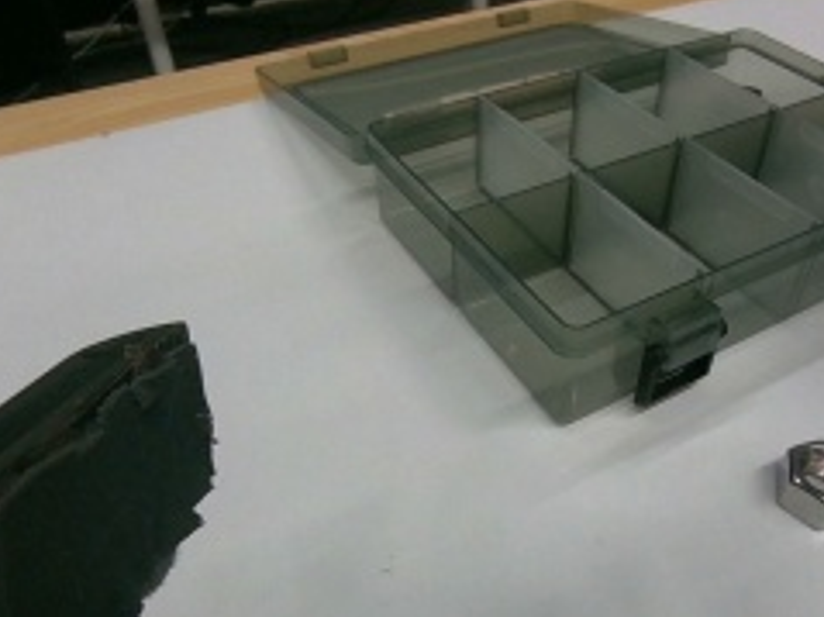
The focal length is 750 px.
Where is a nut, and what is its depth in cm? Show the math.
Position in the image: (822, 484)
Edges: (822, 442), (822, 529)
Apparent size = 529 - 442 = 87 px
True size ≈ 2.3 cm
Distance = focal length × true size / apparent size = 750 × 2.3 / 87 = 19.8 cm
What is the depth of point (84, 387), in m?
0.072
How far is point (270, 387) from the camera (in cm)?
23.6
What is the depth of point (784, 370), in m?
0.245
